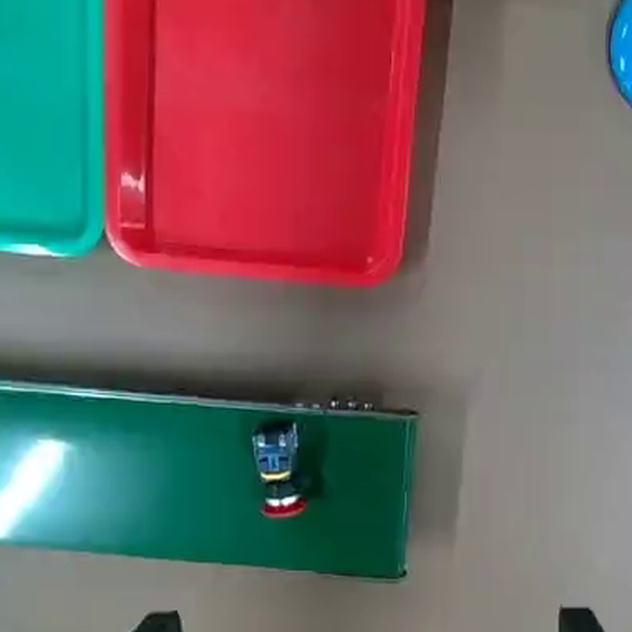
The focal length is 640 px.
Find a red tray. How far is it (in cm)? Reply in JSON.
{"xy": [264, 102], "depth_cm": 56.8}
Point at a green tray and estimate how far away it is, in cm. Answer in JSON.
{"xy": [14, 463], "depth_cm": 57.0}
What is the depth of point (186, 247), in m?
0.593
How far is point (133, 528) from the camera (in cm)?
58.2
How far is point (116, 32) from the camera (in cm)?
53.1
